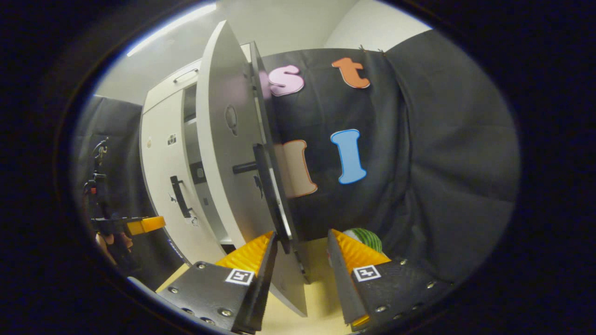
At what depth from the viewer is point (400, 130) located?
686 millimetres

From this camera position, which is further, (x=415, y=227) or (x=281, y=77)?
(x=415, y=227)

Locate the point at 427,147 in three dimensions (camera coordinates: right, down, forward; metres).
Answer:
(0.709, -0.152, 0.595)

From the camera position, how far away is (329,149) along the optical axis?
715 millimetres

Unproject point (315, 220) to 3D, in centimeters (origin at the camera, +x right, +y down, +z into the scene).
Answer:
(10.1, 34.0, 86.1)

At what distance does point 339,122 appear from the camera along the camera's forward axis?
0.667 m

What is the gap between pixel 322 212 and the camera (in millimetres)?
847

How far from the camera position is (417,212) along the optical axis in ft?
2.454

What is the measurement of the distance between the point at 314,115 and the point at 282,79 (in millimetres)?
239

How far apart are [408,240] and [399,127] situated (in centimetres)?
96.2

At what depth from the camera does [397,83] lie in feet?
1.929

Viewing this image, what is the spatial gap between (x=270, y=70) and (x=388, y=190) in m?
0.993

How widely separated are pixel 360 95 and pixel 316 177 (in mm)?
542

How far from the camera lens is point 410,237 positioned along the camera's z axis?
811 mm

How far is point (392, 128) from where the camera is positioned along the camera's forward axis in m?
0.670

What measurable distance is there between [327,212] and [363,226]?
1.033 feet

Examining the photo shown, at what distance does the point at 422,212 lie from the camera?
2.294 ft

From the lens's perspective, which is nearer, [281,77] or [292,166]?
[281,77]

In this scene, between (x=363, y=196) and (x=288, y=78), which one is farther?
(x=363, y=196)

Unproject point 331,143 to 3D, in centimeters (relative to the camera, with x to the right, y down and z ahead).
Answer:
(15.8, -15.6, 70.4)

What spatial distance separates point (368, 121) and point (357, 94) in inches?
6.67
